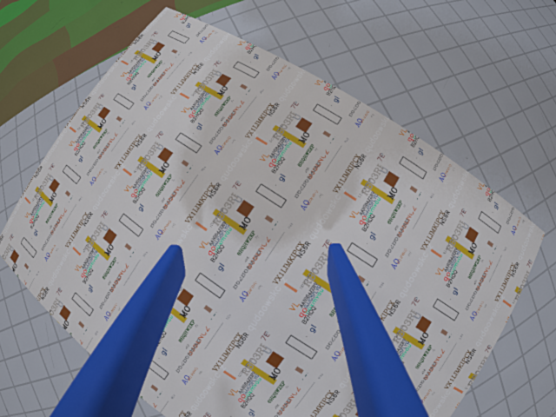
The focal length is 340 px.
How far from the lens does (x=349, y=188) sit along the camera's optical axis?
0.587 feet

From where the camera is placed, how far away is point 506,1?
204 mm

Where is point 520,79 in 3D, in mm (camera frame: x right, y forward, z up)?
(172, 189, 91)

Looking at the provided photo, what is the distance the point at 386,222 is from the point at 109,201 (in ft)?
0.510

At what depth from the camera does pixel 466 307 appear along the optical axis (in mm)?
164

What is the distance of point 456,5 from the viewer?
0.664 ft

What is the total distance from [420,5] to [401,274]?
0.187 meters

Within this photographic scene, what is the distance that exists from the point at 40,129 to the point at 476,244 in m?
0.289

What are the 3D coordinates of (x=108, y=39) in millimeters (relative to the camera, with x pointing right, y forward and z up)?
(-124, 209, 123)

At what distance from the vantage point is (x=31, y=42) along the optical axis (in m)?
0.216

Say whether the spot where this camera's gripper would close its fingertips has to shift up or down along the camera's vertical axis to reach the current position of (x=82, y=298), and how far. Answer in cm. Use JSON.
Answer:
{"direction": "down", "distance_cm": 3.1}

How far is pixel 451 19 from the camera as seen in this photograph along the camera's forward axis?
20.0 centimetres

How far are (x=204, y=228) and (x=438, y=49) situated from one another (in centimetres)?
18.6

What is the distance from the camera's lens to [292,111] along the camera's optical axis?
7.43 inches

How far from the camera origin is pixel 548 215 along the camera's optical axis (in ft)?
0.561

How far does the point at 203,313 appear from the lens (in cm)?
17.0

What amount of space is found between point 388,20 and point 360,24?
0.071 ft

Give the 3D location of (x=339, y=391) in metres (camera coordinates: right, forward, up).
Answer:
(0.032, 0.159, -0.095)

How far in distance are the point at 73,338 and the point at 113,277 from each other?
48 millimetres

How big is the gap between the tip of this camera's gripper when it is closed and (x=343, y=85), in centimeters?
11.7
